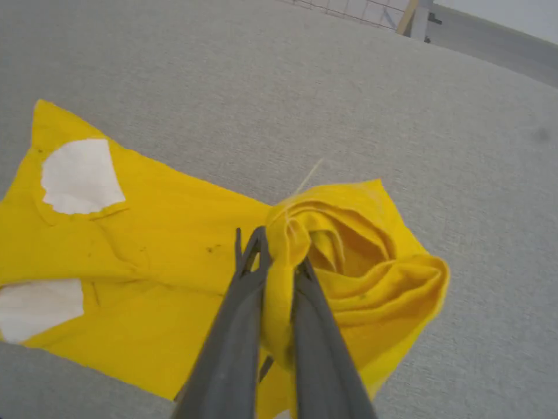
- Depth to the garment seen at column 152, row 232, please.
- 0.212 meters
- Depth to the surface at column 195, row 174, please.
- 0.236 meters
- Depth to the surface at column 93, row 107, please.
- 0.252 meters
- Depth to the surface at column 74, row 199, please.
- 0.213 meters
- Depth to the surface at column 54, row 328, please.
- 0.191 meters
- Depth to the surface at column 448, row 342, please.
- 0.211 meters
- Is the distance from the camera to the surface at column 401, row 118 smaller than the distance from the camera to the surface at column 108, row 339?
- No
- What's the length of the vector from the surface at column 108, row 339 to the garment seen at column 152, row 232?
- 0.080 meters
